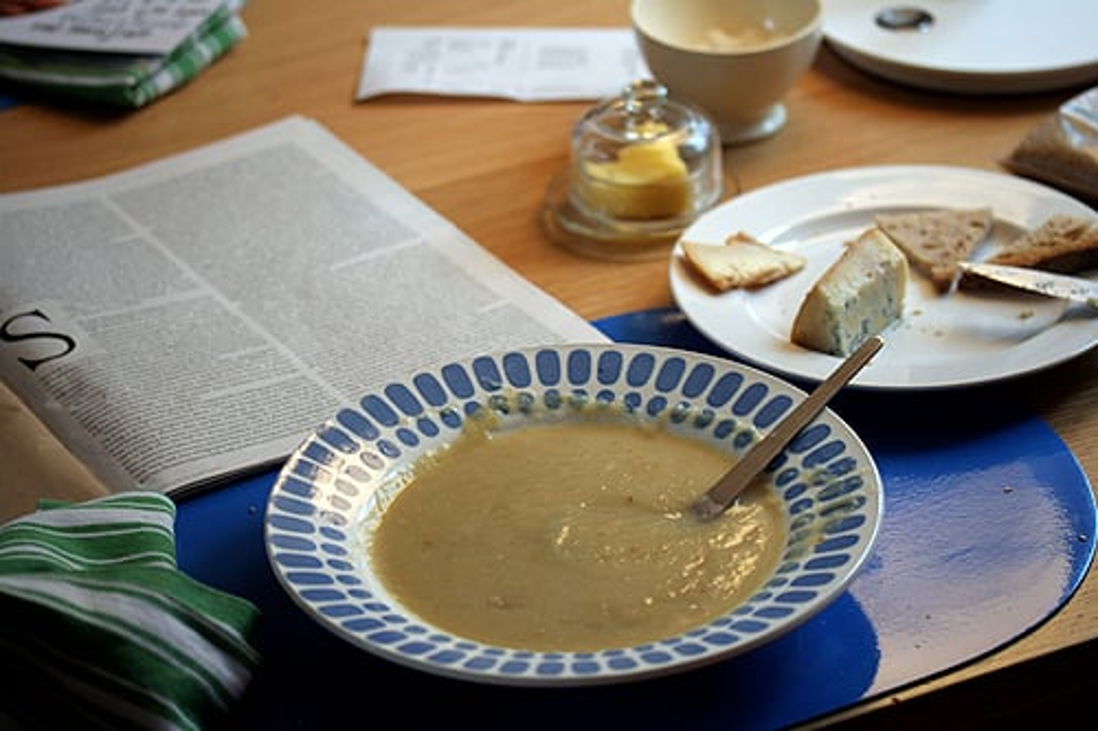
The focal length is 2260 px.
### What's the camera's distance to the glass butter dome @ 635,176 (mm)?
It's about 1163 mm away.

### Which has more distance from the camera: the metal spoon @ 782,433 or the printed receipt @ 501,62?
The printed receipt lies farther out.

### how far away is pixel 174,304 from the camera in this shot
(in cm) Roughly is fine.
The depth is 114 cm.

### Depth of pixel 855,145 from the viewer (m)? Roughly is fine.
Maybe 1.23 m.

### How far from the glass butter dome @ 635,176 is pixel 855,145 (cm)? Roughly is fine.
About 14 cm apart.

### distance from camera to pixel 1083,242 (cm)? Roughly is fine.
About 107 cm from the camera.

